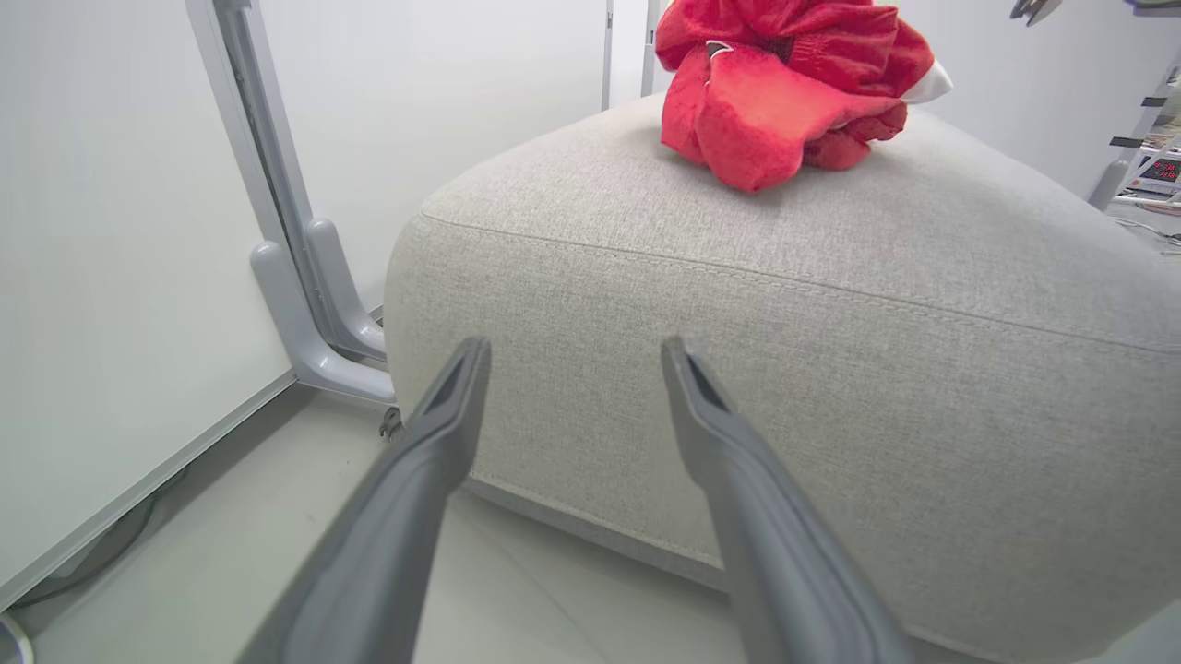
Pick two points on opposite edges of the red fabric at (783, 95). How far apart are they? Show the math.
Physical span ≈ 15.4 cm
Endpoints: (666, 95), (900, 95)
Span in pixels = 900 − 666 = 234 px
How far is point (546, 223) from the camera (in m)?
0.29
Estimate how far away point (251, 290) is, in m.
0.49
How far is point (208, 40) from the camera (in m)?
0.40
